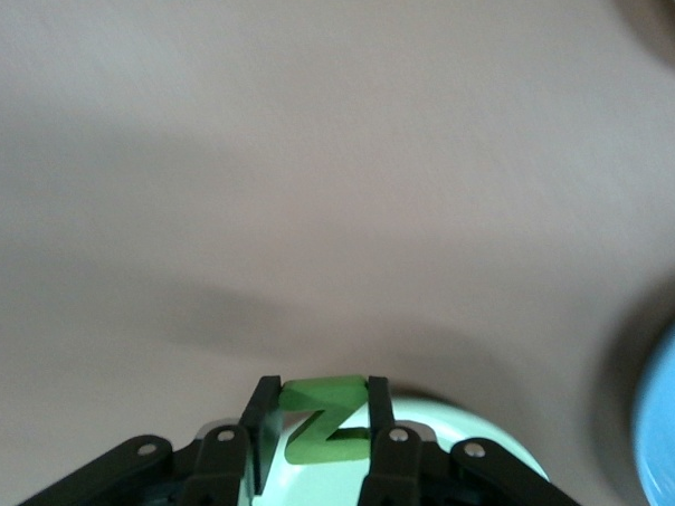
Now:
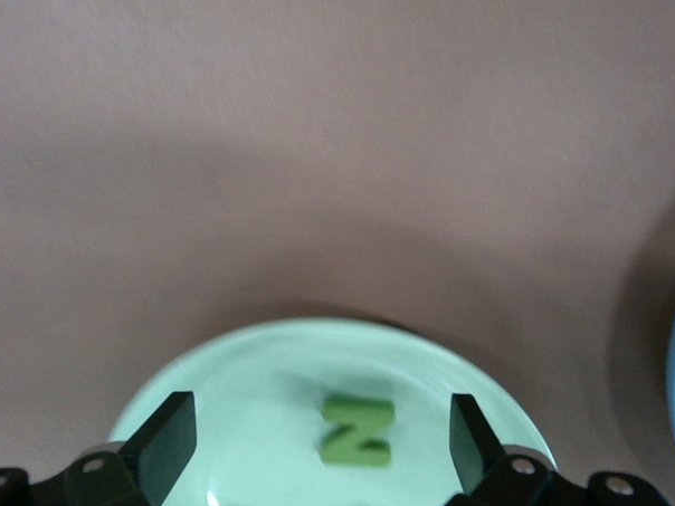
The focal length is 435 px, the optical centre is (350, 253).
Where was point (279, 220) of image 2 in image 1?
[358, 325]
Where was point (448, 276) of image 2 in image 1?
[479, 362]
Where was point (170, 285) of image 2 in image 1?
[273, 372]
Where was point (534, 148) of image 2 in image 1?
[541, 274]
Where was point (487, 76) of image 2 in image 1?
[509, 227]
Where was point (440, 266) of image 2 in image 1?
[474, 355]
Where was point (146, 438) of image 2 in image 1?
on the gripper
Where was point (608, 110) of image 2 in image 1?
[591, 249]
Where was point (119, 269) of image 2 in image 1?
[233, 361]
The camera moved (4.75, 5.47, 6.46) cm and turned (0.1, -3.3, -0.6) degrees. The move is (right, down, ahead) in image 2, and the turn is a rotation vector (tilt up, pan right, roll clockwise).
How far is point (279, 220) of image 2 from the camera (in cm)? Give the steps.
Same point in image 1: (358, 325)
Lens distortion: small
Corrected for the turn = (358, 325) rotated by (-0.1, 3.3, 0.6) degrees = (382, 326)
Disparity in y = 326 - 220 = 106 px
Pixels from centre = 326 - 253 = 73 px
Depth = (focal length * move down - pixels from centre * move ahead) / disparity = (435 * 5.47 - 73 * 6.46) / 106 = (2379.45 - 471.58) / 106 = 1907.87 / 106 = 18.0 cm
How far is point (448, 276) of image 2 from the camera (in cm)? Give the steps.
Same point in image 1: (479, 362)
Lens distortion: small
Corrected for the turn = (479, 362) rotated by (-0.1, 3.3, 0.6) degrees = (506, 366)
Disparity in y = 366 - 276 = 90 px
Pixels from centre = 366 - 253 = 113 px
Depth = (focal length * move down - pixels from centre * move ahead) / disparity = (435 * 5.47 - 113 * 6.46) / 90 = (2379.45 - 729.98) / 90 = 1649.47 / 90 = 18.3 cm
